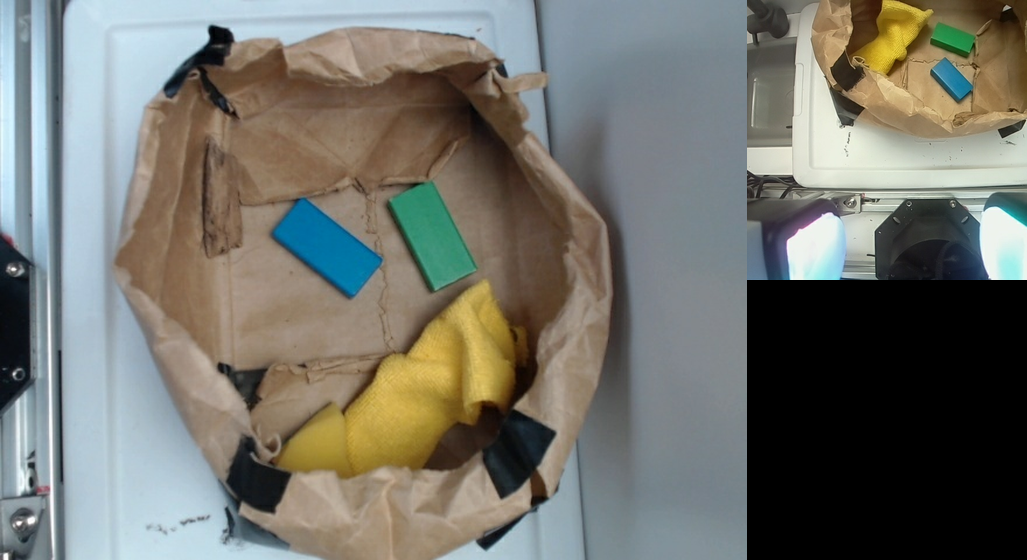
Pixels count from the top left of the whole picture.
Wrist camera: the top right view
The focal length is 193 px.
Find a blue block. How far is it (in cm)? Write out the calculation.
Pixel: (952, 79)
Edge pixels: (936, 64), (966, 95)
Span in the image = sqrt((966 - 936)**2 + (95 - 64)**2) = 43 px
Real span ~ 6.2 cm
Distance from the camera = focal length * real span / span in the image = 193 * 6.2 / 43 = 27.8 cm
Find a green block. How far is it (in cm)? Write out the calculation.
Pixel: (953, 39)
Edge pixels: (932, 32), (972, 47)
Span in the image = sqrt((972 - 932)**2 + (47 - 32)**2) = 43 px
Real span ~ 6.2 cm
Distance from the camera = focal length * real span / span in the image = 193 * 6.2 / 43 = 27.8 cm
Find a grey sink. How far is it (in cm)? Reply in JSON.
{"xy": [757, 105], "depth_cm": 34.2}
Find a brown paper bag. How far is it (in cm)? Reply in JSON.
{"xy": [920, 111], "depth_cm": 15.4}
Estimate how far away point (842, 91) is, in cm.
18.1
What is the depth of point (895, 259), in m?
0.186
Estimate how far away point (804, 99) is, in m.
0.283
